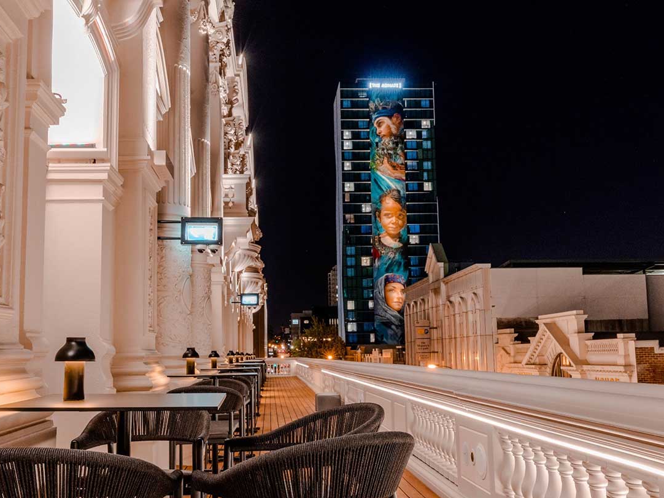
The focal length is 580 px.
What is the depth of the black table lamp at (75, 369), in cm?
275.4
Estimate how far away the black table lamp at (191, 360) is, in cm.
664.8
